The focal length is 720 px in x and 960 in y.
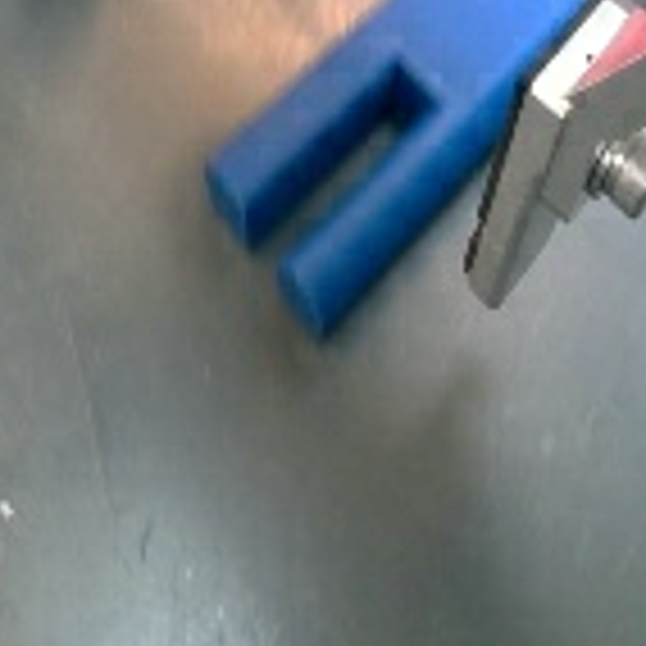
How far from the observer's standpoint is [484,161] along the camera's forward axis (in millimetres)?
179

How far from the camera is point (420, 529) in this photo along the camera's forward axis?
0.15 meters

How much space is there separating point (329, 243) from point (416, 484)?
4.1 cm

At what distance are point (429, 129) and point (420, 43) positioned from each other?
0.066 ft

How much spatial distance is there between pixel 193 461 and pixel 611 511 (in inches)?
3.36

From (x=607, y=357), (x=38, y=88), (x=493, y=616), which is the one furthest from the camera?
(x=38, y=88)

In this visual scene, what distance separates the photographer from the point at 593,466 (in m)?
0.15

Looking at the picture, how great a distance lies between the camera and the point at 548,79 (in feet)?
0.33

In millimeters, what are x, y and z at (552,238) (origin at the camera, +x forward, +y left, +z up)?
(173, -55, 15)

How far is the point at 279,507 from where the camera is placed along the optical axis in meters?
0.15

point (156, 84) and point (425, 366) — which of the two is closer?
point (425, 366)

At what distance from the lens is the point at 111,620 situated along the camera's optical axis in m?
0.14

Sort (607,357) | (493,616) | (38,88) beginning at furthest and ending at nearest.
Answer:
(38,88) → (607,357) → (493,616)

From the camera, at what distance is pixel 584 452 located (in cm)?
15.4

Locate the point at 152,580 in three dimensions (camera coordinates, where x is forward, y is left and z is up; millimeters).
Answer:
(141, 33, -37)

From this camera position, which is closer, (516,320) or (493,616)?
(493,616)

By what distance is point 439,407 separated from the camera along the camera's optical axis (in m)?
0.16

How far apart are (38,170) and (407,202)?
0.09m

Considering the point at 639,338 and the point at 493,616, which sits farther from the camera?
the point at 639,338

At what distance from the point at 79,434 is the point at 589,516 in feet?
0.35

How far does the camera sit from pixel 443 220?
17.3 cm

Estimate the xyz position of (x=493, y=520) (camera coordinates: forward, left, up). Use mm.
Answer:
(148, -34, -29)

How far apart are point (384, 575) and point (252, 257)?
0.200ft
